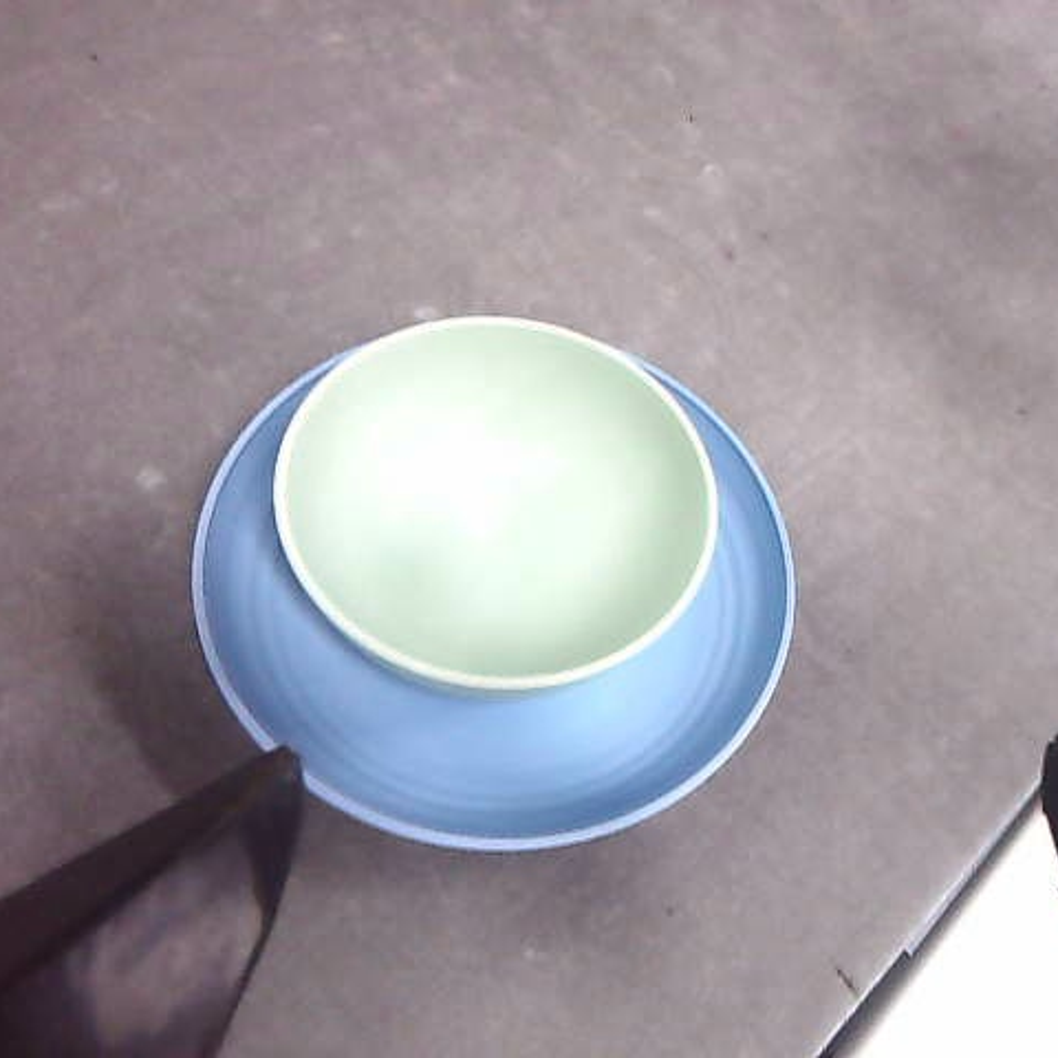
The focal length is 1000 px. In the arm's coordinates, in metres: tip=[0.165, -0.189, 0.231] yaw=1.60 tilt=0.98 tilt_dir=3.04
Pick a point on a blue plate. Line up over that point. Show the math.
Blue plate: pixel (560, 765)
Where the gripper would land: (546, 1043)
Gap right in the picture ≈ -0.002 m
Gap up in the picture ≈ 0.080 m
Picture right, in the arm's axes = (cos(yaw), sin(yaw)) = (cos(1.60), sin(1.60)) = (-0.029, 1.000)
Picture up, in the arm's axes = (-sin(yaw), cos(yaw)) = (-1.000, -0.029)
Move = gap right × picture right + gap up × picture up = -0.002 × (-0.029, 1.000) + 0.080 × (-1.000, -0.029) = (-0.080, -0.004) m
Goal = tip + move = (0.165, -0.189) + (-0.080, -0.004) = (0.085, -0.193) m
Distance to move = √((-0.080)² + (-0.004)²) = 0.080 m
Lined up before the move (within 0.02 m)? 0.080 ≥ 0.02, so no
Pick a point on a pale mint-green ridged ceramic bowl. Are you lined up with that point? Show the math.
Pale mint-green ridged ceramic bowl: pixel (497, 508)
Where the gripper would land: (546, 1043)
Gap right in the picture ≈ -0.033 m
Gap up in the picture ≈ 0.177 m
Picture right, in the arm's axes = (cos(yaw), sin(yaw)) = (cos(1.60), sin(1.60)) = (-0.029, 1.000)
Picture up, in the arm's axes = (-sin(yaw), cos(yaw)) = (-1.000, -0.029)
Move = gap right × picture right + gap up × picture up = -0.033 × (-0.029, 1.000) + 0.177 × (-1.000, -0.029) = (-0.176, -0.038) m
Goal = tip + move = (0.165, -0.189) + (-0.176, -0.038) = (-0.011, -0.227) m
Distance to move = √((-0.176)² + (-0.038)²) = 0.180 m
Lined up (within 0.02 m)? 0.180 ≥ 0.02, so no
